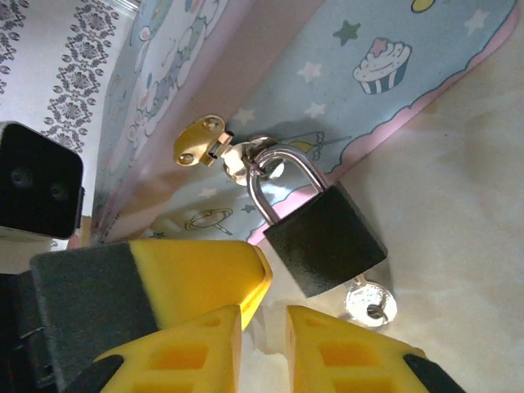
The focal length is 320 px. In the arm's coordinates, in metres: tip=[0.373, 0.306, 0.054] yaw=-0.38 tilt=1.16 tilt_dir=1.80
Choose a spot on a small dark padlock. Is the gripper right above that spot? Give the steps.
Small dark padlock: at (326, 246)
Spot straight below the gripper: (353, 324)
Gap right in the picture: about 0.015 m (measured in the arm's xy plane; from this camera angle, the point appears left of the landing spot)
Gap up in the picture: about 0.021 m
Picture right, in the arm's axes = (cos(yaw), sin(yaw)) = (cos(-0.38), sin(-0.38)) = (0.929, -0.371)
Picture up, in the arm's axes = (-sin(yaw), cos(yaw)) = (0.371, 0.929)
Move = gap right * picture right + gap up * picture up = 0.015 * (0.929, -0.371) + 0.021 * (0.371, 0.929) = (0.022, 0.014) m
New position = tip + move = (0.373, 0.306) + (0.022, 0.014) = (0.395, 0.320) m
Distance to move = sqrt(0.022^2 + 0.014^2) = 0.026 m
Lined up (within 0.02 m)? 0.026 >= 0.02, so no
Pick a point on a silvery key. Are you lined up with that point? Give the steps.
Silvery key: at (370, 304)
Spot straight below the gripper: (353, 324)
Gap right in the picture: about 0.009 m
Gap up in the picture: about 0.006 m
Picture right, in the arm's axes = (cos(yaw), sin(yaw)) = (cos(-0.38), sin(-0.38)) = (0.929, -0.371)
Picture up, in the arm's axes = (-sin(yaw), cos(yaw)) = (0.371, 0.929)
Move = gap right * picture right + gap up * picture up = 0.009 * (0.929, -0.371) + 0.006 * (0.371, 0.929) = (0.011, 0.002) m
New position = tip + move = (0.373, 0.306) + (0.011, 0.002) = (0.384, 0.308) m
Distance to move = sqrt(0.011^2 + 0.002^2) = 0.011 m
Lined up (within 0.02 m)? 0.011 < 0.02, so yes
